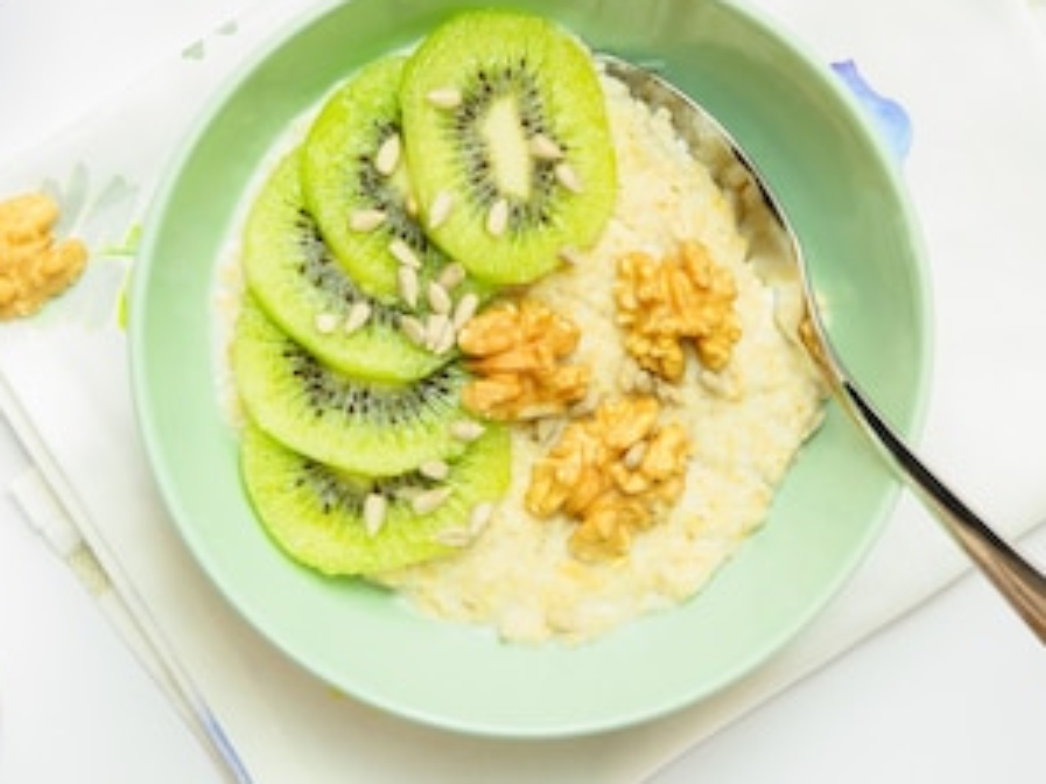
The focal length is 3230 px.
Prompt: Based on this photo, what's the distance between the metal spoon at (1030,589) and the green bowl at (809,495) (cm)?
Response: ~5.9 centimetres

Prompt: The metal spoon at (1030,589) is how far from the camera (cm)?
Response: ~64.4 centimetres

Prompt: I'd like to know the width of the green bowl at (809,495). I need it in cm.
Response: ~16.6 centimetres

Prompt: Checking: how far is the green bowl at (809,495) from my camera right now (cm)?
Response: ~68.6 centimetres

